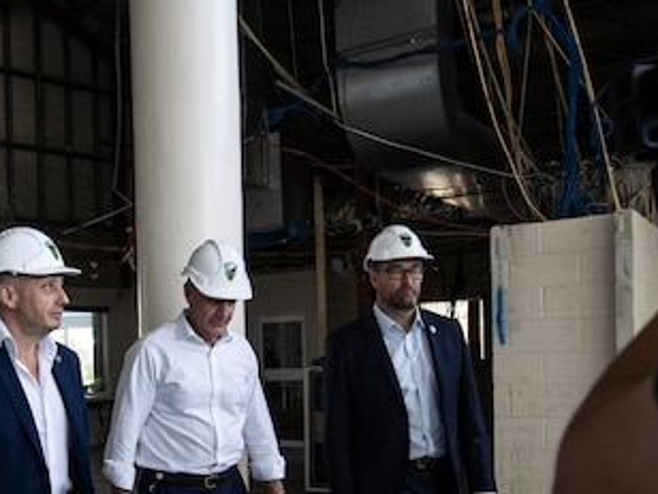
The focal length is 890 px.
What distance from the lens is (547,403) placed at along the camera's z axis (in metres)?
5.80

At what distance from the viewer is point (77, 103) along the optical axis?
13602 millimetres

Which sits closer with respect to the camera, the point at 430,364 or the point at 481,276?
the point at 430,364

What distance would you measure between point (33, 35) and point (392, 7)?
778cm

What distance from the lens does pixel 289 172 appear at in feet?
28.1

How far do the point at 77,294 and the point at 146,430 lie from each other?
35.3 feet

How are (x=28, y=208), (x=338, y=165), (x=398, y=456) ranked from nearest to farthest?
(x=398, y=456)
(x=338, y=165)
(x=28, y=208)

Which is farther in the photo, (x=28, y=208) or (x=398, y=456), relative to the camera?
(x=28, y=208)

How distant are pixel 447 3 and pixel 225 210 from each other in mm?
3790

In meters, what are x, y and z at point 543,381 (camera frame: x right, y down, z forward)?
(1.25, 0.85, 5.84)

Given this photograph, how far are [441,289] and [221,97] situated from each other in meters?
9.84

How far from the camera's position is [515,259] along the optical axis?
599cm

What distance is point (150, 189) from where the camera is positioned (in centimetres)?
371

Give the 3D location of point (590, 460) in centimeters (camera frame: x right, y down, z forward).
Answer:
(21, 18, 78)

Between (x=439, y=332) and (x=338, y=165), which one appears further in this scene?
(x=338, y=165)

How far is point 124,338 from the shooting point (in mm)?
13913

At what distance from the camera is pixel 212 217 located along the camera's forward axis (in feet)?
12.1

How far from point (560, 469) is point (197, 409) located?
242 centimetres

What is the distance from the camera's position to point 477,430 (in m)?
3.62

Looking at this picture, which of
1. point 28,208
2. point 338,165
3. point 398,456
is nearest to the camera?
point 398,456

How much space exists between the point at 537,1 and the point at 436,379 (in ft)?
8.73

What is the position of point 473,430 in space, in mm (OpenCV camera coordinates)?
(538, 721, 3624)

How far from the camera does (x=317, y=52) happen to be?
1123 centimetres
